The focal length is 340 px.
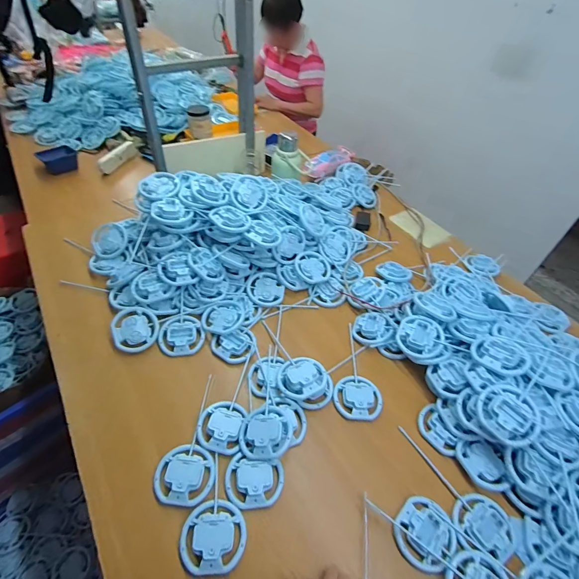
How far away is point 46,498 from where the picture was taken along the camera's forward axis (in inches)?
49.31

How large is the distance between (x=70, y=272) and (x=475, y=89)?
8.317 feet

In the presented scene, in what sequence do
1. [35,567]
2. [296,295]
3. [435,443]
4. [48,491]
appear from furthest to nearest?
[48,491] → [35,567] → [296,295] → [435,443]

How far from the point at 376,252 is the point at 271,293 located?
0.409 metres

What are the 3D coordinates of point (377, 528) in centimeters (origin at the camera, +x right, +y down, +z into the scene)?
(15.3, 41.4, 59.3)

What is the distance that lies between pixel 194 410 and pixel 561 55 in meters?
2.324

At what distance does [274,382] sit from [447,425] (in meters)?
0.376

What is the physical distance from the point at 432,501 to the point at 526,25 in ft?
7.673

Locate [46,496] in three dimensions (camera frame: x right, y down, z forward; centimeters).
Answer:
(-89.5, 76.0, 125.4)

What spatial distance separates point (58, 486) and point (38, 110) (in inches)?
65.41

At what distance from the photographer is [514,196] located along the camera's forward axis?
216.2 cm

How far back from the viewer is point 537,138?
1.953 m

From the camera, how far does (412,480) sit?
26.65 inches

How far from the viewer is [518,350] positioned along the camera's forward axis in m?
0.709

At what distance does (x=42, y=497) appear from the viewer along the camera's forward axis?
1.244 meters

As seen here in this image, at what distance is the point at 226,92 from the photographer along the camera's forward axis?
198.7cm

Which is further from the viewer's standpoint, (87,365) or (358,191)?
(358,191)

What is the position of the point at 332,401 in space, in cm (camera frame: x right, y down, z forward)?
(9.5, 24.7, 75.4)

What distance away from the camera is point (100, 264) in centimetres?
95.5

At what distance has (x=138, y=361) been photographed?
78.4cm

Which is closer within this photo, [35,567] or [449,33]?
[35,567]

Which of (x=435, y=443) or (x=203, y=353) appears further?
(x=203, y=353)

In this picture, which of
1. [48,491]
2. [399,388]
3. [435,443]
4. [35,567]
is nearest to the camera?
[435,443]
